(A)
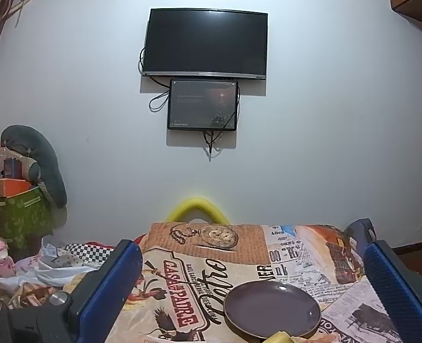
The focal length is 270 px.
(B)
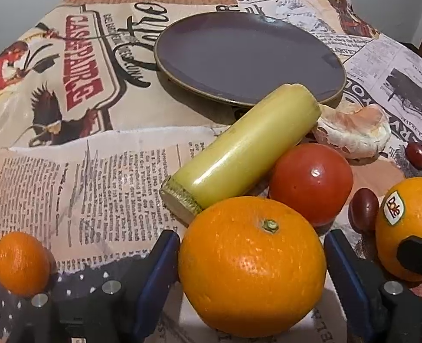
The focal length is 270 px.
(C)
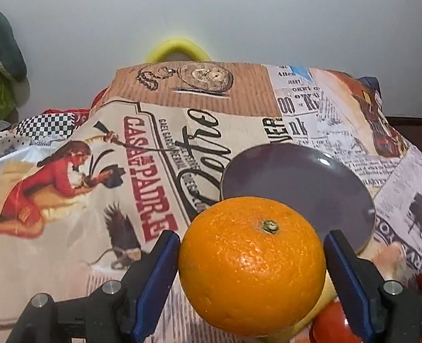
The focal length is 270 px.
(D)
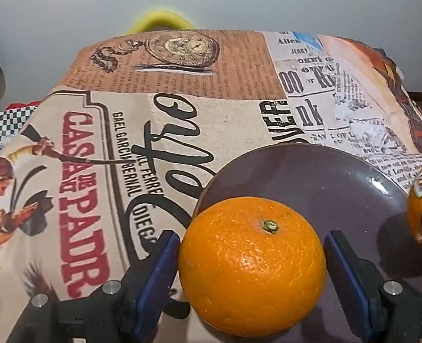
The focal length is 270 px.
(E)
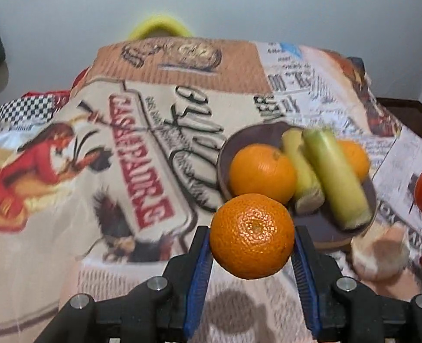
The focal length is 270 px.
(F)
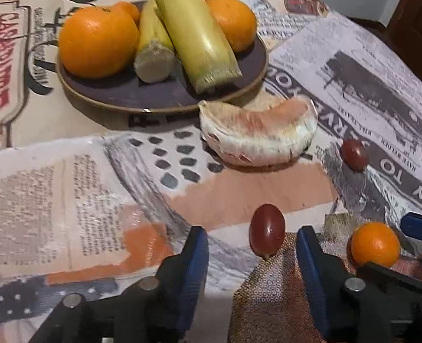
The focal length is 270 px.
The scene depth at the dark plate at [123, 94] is 0.2 m.
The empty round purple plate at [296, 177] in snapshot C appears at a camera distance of 0.3 m.
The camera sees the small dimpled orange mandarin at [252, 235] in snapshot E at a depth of 0.1 m.
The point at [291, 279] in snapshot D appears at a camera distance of 0.1 m.
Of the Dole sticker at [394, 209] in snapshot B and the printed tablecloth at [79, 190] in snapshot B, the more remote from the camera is the printed tablecloth.
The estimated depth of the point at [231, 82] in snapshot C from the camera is 0.6 m.
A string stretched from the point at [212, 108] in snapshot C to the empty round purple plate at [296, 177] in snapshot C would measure 0.2 m.
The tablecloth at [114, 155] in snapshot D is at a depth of 0.3 m.
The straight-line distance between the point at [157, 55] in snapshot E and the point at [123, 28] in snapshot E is 0.8 m.
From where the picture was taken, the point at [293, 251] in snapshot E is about 0.1 m away.
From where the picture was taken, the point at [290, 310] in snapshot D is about 0.1 m away.
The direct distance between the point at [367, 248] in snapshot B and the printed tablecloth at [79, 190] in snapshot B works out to 0.2 m.
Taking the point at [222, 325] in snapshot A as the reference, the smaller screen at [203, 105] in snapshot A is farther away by 1.0 m.
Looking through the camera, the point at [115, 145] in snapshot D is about 0.3 m away.
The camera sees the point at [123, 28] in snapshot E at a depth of 1.1 m.
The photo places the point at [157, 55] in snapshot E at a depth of 0.5 m.
